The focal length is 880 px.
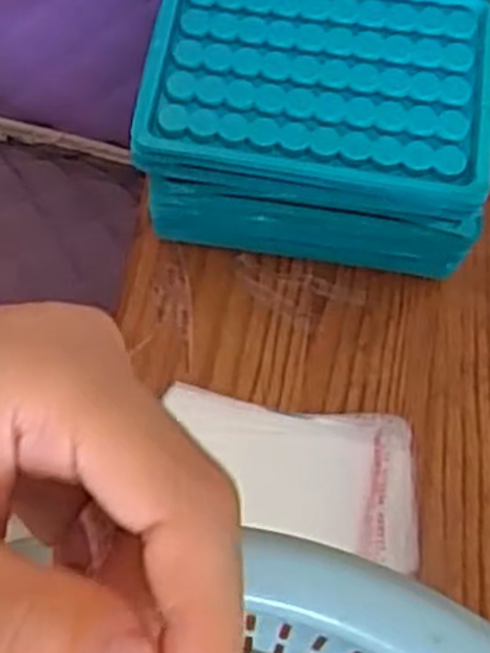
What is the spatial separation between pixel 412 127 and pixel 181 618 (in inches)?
9.37

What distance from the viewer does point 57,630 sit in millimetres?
130

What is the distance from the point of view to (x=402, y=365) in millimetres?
382

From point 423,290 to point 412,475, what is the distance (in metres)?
0.081

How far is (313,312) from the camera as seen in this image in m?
0.388

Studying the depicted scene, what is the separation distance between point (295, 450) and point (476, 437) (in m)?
0.076

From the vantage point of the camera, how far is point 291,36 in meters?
0.343

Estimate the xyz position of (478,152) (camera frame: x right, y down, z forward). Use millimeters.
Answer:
(85, -64, 327)

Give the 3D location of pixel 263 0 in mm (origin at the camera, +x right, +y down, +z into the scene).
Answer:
(8, -132, 349)

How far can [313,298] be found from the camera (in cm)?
38.9

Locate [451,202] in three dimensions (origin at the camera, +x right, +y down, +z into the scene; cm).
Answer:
(7.5, -4.6, 32.6)

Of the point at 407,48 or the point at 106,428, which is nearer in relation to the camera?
the point at 106,428

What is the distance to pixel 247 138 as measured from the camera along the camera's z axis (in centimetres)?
32.6

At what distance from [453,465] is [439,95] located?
148 mm

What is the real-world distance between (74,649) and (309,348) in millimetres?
259

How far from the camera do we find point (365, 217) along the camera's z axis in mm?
348

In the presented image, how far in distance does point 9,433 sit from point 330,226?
231 mm

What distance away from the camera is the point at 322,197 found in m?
0.340

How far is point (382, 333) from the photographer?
1.267 ft
